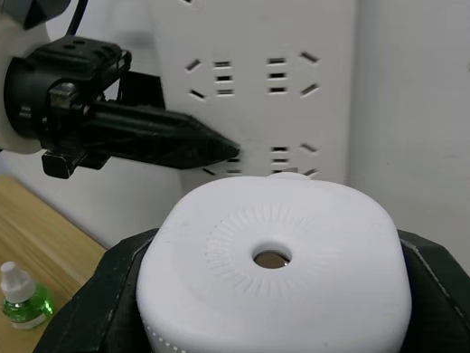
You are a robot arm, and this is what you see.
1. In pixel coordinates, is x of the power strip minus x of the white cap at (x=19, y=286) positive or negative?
Positive
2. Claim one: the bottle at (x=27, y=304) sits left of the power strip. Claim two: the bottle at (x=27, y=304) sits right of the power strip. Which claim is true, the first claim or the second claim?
The first claim
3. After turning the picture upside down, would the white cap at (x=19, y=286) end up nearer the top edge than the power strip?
Yes
